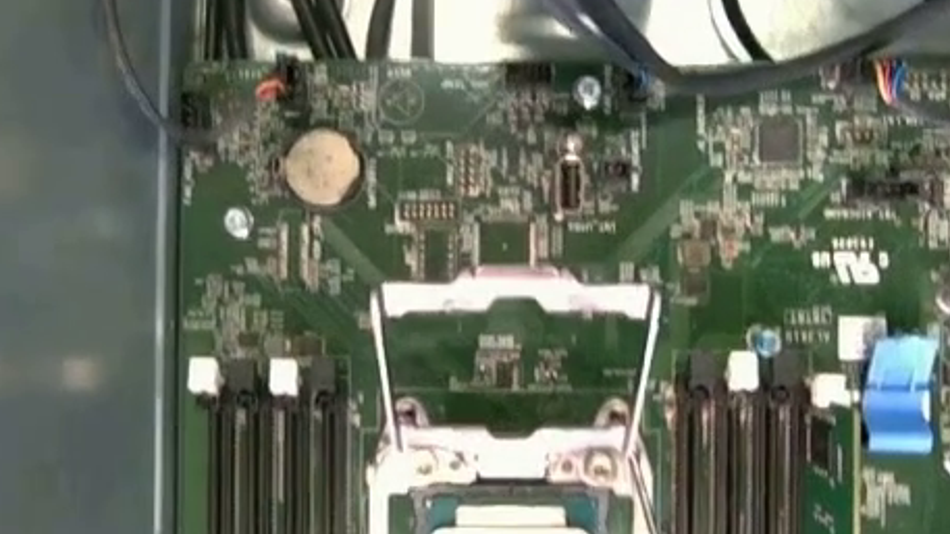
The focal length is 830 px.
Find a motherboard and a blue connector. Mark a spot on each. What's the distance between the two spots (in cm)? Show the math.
Motherboard: pixel (782, 364), depth ~ 20.3 cm
Blue connector: pixel (896, 389), depth ~ 21.6 cm
Gap in the image plane ~ 3.6 cm
Depth gap = 21.6 - 20.3 = 1.3 cm
Total distance = sqrt(gap in the image plane**2 + depth gap**2) = sqrt(3.6**2 + 1.3**2) = 3.8 cm
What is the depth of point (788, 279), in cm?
22.1
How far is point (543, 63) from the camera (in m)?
0.221
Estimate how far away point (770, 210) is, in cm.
22.2
